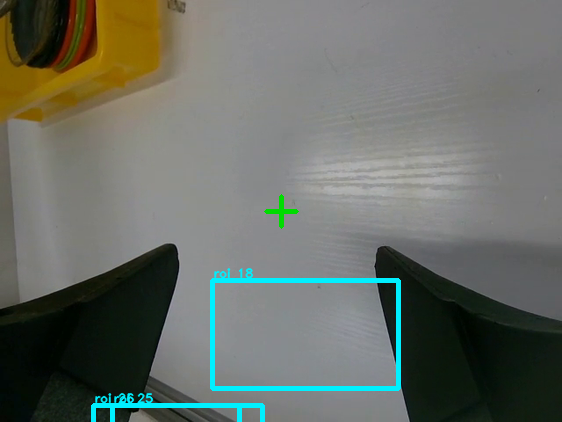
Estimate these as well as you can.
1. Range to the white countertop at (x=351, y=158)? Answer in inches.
approximately 8.7 inches
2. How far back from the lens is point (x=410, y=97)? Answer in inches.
approximately 7.7 inches
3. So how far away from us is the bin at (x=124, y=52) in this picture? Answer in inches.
approximately 12.1 inches
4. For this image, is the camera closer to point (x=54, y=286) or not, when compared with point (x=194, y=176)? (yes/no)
no
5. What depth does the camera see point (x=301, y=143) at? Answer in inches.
approximately 9.6 inches
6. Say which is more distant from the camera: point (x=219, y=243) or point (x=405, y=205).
point (x=219, y=243)
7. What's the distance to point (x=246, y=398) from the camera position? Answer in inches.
approximately 11.5 inches
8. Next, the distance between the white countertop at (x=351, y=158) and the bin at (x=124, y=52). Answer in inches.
approximately 9.2 inches
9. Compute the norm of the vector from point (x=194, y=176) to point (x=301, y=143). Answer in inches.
approximately 4.8 inches
